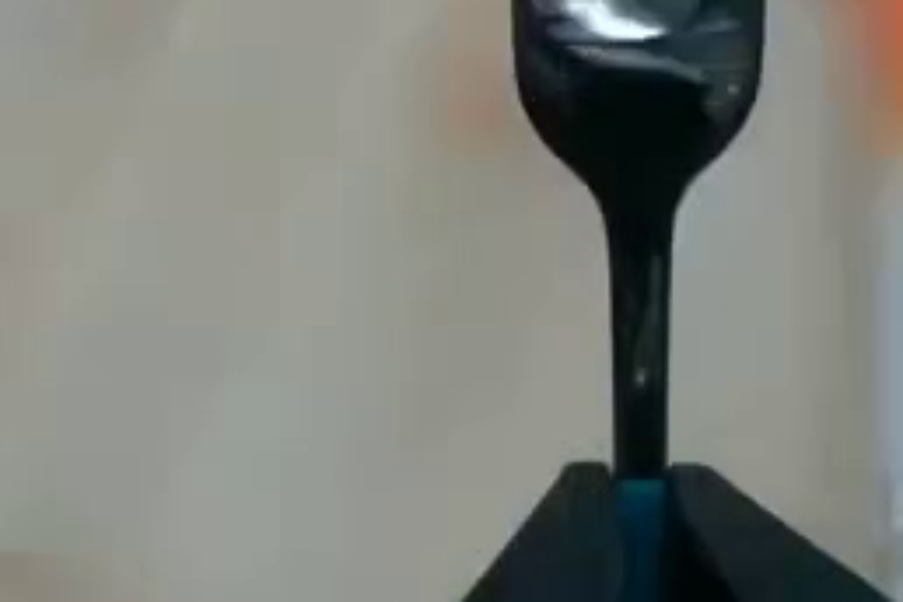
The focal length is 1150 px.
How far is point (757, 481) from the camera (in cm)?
17.7
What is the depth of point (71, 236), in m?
0.178
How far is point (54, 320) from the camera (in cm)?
17.5
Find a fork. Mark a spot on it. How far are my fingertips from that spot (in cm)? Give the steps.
Where the fingertips would meet: pixel (664, 522), depth ≈ 10.9 cm
Fork: pixel (635, 26), depth ≈ 10.1 cm
Forward = object depth - fingertip depth = 10.1 - 10.9 = -0.8 cm
Right of the fingertips ≈ -0.3 cm
Down from the fingertips ≈ -4.5 cm
Straight-line distance = sqrt(forward^2 + right^2 + down^2) = sqrt((-0.8)^2 + (-0.3)^2 + (-4.5)^2) = 4.6 cm
